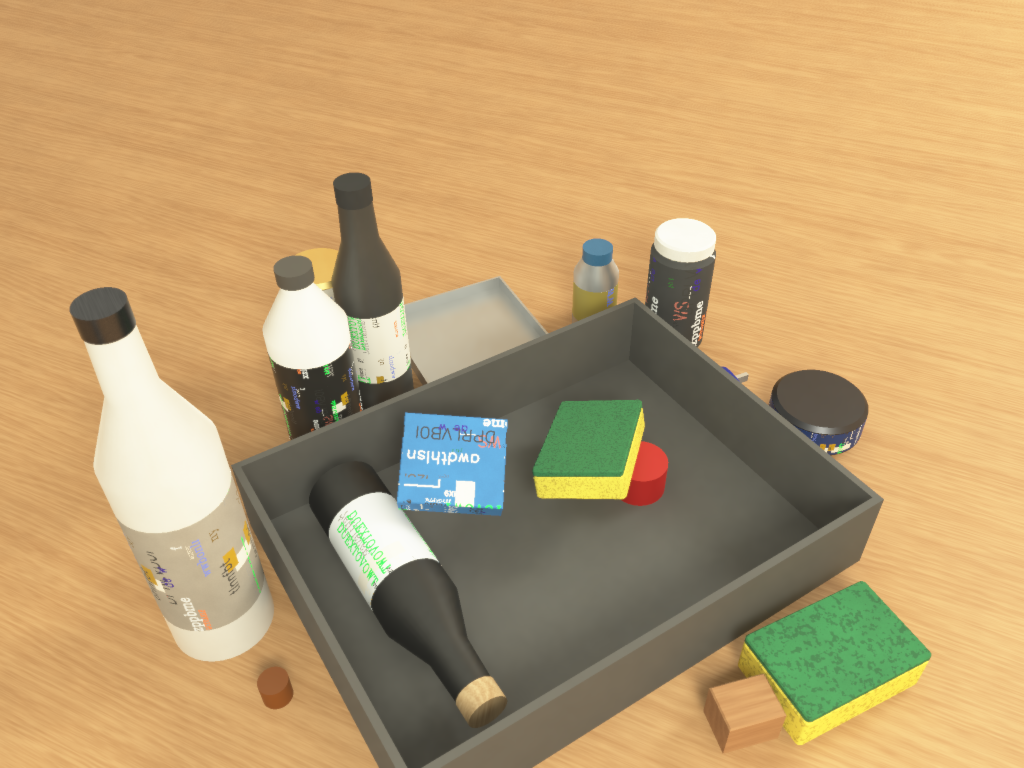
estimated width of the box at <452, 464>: 7.8 cm
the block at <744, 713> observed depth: 59.7 cm
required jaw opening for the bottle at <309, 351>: 6.7 cm
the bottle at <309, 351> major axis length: 14.9 cm
